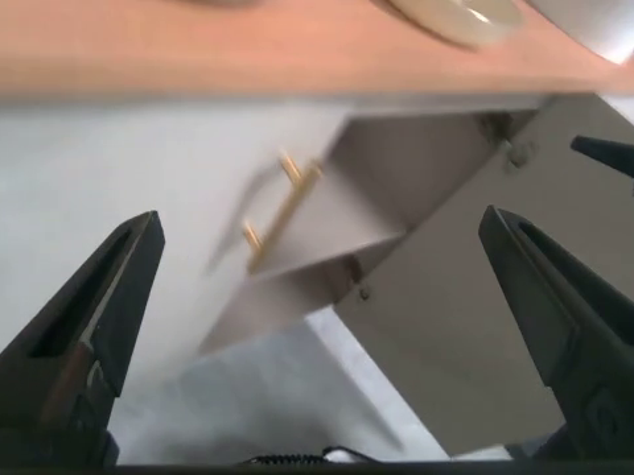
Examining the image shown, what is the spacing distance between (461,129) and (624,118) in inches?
8.34

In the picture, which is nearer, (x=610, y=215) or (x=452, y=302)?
(x=610, y=215)

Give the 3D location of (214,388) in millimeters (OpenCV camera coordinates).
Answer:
(-215, 318, 891)

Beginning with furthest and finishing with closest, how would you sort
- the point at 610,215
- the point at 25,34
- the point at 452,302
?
1. the point at 452,302
2. the point at 610,215
3. the point at 25,34

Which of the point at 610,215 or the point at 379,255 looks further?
the point at 379,255

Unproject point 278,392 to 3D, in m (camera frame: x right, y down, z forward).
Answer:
(-0.088, 0.346, 0.955)

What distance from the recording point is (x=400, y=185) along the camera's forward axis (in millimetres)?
790

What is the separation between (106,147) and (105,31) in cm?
5.5

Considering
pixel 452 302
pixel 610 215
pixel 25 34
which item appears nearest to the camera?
pixel 25 34

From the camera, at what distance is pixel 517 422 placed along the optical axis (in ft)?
2.479

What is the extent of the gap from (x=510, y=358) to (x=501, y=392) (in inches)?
2.97

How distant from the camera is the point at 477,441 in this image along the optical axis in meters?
0.825

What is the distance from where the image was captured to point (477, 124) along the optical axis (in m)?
0.665

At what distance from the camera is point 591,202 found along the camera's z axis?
0.579 m

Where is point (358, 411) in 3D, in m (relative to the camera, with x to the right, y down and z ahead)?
(0.098, 0.414, 1.028)

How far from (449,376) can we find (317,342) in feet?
1.143

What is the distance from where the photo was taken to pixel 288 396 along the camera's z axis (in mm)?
963

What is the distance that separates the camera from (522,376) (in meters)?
0.729

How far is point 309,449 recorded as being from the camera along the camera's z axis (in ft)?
3.014

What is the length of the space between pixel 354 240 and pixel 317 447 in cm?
52.6

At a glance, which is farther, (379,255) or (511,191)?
(379,255)

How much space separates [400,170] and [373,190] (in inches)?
3.39

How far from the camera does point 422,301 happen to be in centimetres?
83.8
